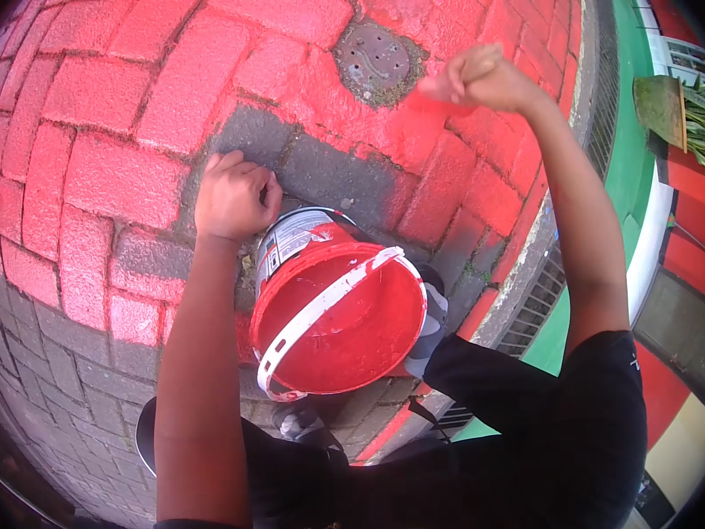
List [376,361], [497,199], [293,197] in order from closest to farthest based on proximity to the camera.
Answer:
[376,361], [293,197], [497,199]

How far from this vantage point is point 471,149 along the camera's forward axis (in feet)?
1.420

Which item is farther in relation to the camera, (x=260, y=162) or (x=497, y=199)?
(x=497, y=199)

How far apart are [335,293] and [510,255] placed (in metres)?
0.588

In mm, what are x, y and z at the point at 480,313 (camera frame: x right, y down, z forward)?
(339, 130, 652)

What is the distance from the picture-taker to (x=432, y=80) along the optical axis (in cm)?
28.9

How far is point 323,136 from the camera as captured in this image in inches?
13.23

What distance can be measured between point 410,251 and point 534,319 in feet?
2.545

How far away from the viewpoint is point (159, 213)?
28.7cm

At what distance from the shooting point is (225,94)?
26.6 cm

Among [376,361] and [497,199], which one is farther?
[497,199]

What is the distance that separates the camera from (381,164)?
0.387 meters

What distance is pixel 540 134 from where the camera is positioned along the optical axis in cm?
21.6

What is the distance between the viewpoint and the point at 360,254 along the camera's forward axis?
22.8 centimetres

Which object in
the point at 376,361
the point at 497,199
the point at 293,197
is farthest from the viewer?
the point at 497,199

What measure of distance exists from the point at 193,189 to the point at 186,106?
11.3cm

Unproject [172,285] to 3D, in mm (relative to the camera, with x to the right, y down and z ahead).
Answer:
(-264, 32, 336)

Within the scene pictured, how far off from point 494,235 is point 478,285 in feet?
0.407

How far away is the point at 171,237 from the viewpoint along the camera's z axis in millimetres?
308

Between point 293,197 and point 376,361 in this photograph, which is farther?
point 293,197

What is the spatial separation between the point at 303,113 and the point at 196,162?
15.4 cm

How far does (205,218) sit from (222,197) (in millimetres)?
38

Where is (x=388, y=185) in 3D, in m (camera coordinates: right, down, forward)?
(0.056, -0.122, 0.404)
